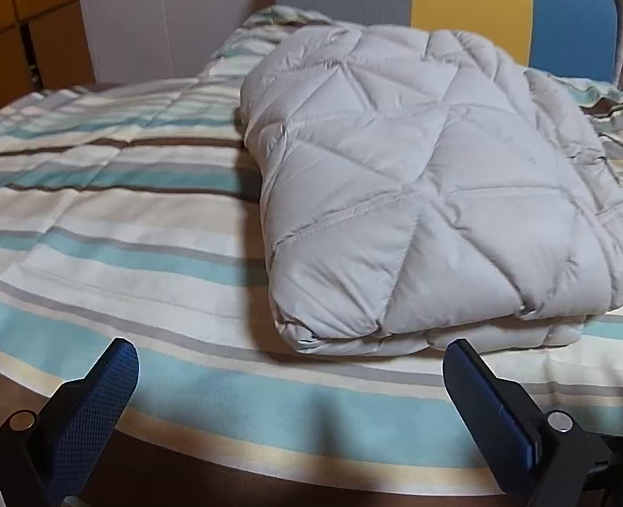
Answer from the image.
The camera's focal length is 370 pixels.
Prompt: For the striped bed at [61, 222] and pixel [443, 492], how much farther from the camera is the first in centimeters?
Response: 13.3 centimeters

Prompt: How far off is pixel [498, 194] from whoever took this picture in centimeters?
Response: 17.8 centimeters

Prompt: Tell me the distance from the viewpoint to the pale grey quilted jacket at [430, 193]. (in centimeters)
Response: 17.6 centimeters

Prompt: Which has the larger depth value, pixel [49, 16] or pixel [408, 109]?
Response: Pixel [49, 16]

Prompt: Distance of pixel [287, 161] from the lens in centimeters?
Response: 21.3 centimeters

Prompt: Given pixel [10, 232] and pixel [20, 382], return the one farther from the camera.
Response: Pixel [10, 232]

